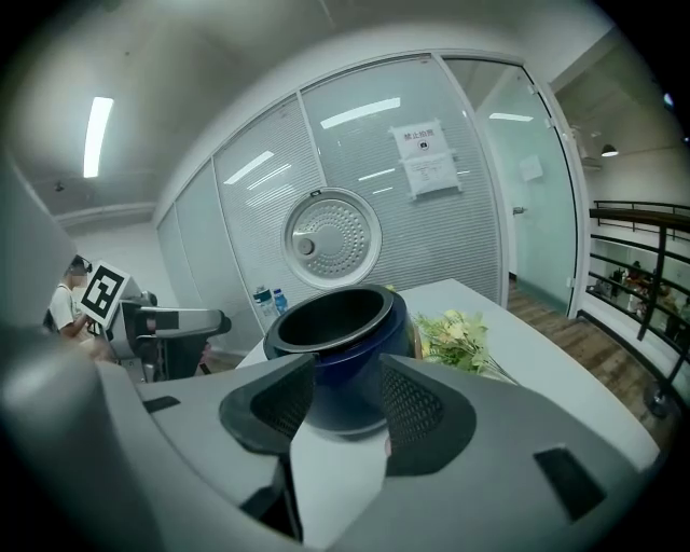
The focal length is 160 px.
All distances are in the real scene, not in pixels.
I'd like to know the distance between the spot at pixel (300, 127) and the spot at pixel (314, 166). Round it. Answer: 36 centimetres or so.
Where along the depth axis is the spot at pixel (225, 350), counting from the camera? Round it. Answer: The depth is 207 centimetres.
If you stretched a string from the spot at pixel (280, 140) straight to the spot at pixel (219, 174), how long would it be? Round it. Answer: roughly 80 centimetres
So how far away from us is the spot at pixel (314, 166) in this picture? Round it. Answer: I'd estimate 102 centimetres.
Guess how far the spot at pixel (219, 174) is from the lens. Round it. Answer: Estimated at 126 centimetres.
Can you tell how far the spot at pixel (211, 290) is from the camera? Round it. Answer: It's about 173 centimetres away.
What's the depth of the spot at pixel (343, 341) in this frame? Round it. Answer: 19 centimetres or so.
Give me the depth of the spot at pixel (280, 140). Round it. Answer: Roughly 102 centimetres from the viewpoint.
